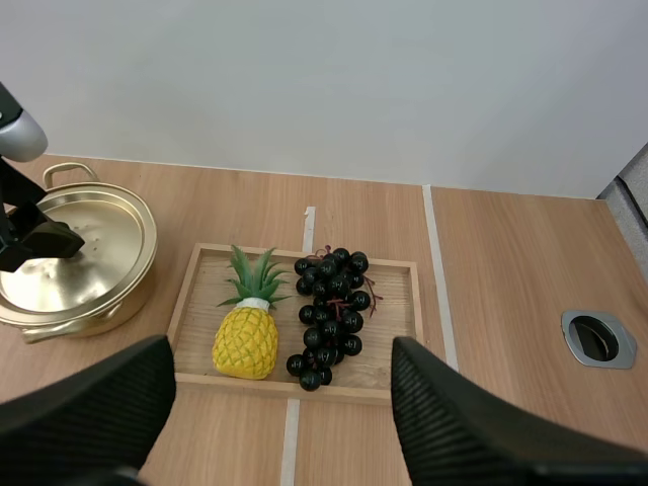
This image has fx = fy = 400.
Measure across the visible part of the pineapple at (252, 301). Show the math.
Physical span ≈ 12.1 cm
Edge pixels: (240, 376), (260, 256)
Apparent span = sqrt((260 - 240)^2 + (376 - 256)^2) = 122 px
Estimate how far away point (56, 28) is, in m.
0.410
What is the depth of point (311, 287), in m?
0.419
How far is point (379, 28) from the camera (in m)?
0.395
